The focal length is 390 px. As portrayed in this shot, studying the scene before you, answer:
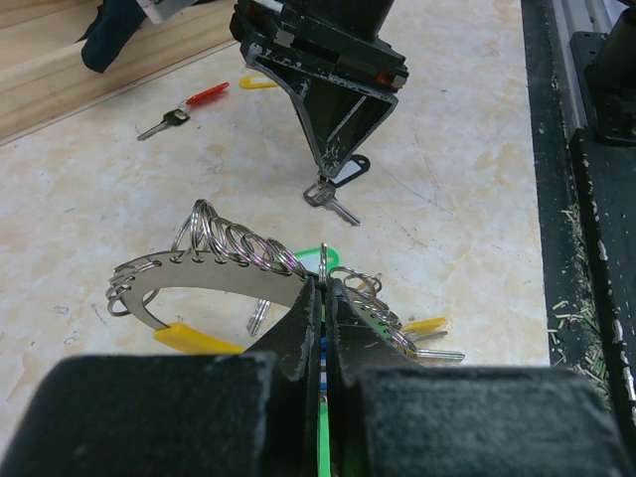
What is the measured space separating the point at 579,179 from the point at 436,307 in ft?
0.641

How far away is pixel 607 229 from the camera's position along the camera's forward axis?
0.952ft

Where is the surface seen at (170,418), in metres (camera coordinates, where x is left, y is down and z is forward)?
(0.012, 0.014, 0.031)

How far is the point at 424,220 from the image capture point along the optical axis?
29.9cm

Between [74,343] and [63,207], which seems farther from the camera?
[63,207]

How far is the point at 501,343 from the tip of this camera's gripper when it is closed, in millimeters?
151

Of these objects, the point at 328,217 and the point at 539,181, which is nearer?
the point at 328,217

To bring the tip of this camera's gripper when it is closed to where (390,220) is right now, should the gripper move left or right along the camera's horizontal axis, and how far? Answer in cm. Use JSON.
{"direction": "right", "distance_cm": 5.1}

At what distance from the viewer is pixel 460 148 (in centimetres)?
34.7

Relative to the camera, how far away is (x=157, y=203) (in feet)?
1.017

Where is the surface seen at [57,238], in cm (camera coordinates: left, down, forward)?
(20.1, -0.1, 29.0)

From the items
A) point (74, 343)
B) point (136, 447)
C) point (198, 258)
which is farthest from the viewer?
point (74, 343)

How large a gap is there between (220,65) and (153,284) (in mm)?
354

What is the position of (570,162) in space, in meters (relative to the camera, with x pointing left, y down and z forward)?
(-0.231, -0.072, 0.359)

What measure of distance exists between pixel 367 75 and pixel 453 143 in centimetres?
15.5

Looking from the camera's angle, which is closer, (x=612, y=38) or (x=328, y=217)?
(x=328, y=217)

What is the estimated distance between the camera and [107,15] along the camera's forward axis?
1.067 ft

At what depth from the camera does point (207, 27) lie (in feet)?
1.380

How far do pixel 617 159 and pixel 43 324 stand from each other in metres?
0.464

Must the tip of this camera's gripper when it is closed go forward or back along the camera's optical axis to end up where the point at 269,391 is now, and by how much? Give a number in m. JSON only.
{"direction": "back", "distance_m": 0.113}

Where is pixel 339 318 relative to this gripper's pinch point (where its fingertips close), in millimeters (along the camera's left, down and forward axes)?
(-3, 2, -45)

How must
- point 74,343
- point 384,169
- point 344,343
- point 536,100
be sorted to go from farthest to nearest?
point 536,100 > point 384,169 > point 74,343 > point 344,343

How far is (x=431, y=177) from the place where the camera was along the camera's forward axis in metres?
0.326

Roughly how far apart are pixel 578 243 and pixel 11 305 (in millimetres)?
416

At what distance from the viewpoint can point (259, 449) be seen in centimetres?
3.2

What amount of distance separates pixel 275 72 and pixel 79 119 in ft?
0.867

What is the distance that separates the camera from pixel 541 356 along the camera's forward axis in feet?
0.774
